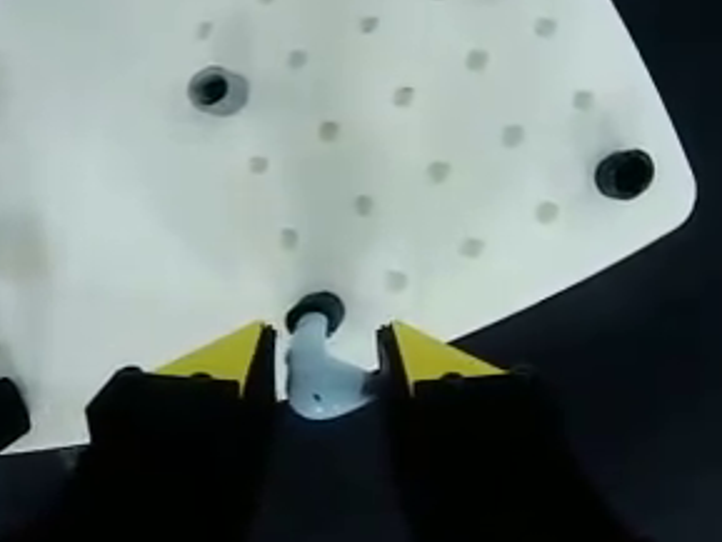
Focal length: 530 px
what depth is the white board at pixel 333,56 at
It's roughly 122 mm from the lens.
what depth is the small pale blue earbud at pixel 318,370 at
It's roughly 104 mm from the lens.
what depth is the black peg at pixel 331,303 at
It's roughly 127 mm from the lens.
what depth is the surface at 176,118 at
It's roughly 130 mm from the lens.
